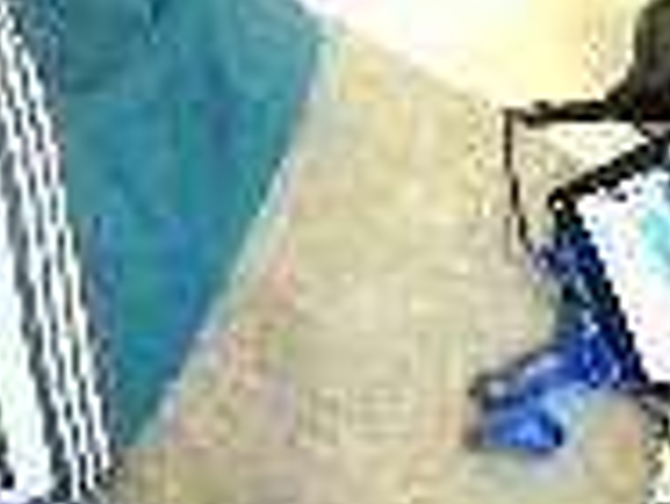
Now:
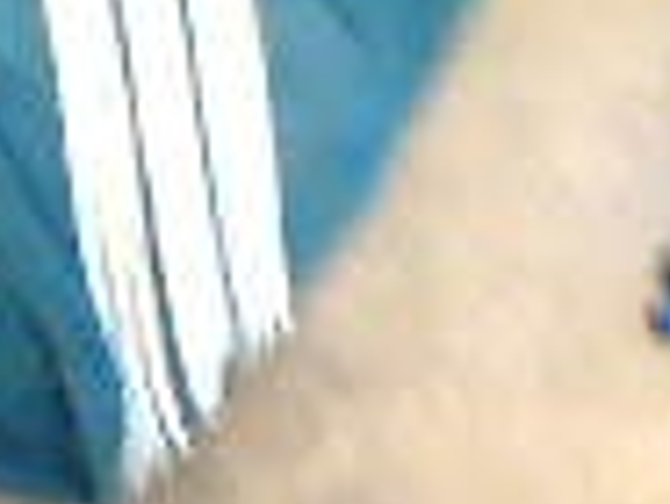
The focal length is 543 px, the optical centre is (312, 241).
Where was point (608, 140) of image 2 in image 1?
[412, 281]
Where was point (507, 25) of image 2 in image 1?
[311, 189]
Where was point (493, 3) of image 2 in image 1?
[298, 170]
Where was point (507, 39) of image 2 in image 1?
[312, 202]
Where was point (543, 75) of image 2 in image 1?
[346, 231]
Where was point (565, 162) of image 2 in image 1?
[371, 307]
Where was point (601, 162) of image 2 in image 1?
[406, 302]
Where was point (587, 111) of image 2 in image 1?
[389, 258]
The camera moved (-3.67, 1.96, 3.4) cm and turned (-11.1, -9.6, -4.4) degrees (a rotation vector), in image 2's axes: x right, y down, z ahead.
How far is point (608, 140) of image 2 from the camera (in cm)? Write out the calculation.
In image 1: (412, 281)
Lens distortion: too large to triangulate
Depth ≈ 21.7 cm
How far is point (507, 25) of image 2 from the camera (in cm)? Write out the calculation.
In image 1: (311, 189)
Lens distortion: too large to triangulate
Depth ≈ 21.6 cm
